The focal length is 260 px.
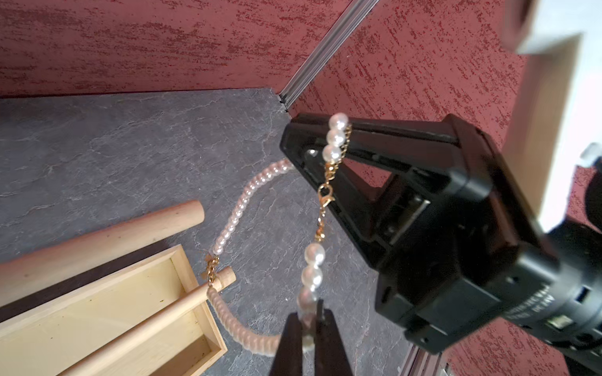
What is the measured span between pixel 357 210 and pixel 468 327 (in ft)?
0.214

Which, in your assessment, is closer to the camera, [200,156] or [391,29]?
[200,156]

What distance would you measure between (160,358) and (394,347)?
0.484m

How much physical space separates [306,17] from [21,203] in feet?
1.777

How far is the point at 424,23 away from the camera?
1.726 feet

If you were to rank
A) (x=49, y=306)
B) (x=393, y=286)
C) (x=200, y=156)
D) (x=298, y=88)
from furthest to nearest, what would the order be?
(x=298, y=88)
(x=200, y=156)
(x=49, y=306)
(x=393, y=286)

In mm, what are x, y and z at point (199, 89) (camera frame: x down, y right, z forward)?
(-200, -219, 574)

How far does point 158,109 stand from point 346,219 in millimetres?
480

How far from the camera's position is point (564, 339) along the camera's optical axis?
11.5 centimetres

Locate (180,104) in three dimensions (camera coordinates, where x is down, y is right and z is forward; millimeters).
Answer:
(-154, -237, 524)

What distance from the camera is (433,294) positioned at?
0.099 metres

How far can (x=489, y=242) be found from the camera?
0.094 m

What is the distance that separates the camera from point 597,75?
0.074m

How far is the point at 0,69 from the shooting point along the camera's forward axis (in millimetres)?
340

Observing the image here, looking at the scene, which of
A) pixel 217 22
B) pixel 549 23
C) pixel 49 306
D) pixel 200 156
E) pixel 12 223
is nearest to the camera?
pixel 549 23

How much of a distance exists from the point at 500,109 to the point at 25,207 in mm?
744

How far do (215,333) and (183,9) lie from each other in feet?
1.425

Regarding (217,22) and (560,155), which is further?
(217,22)

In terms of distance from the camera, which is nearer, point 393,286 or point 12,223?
point 393,286

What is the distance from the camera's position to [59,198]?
35.5cm

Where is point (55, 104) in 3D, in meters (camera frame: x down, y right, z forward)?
(-0.115, -0.357, 0.393)

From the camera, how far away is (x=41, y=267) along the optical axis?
13.6 cm

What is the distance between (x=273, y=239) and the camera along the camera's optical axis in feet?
1.738
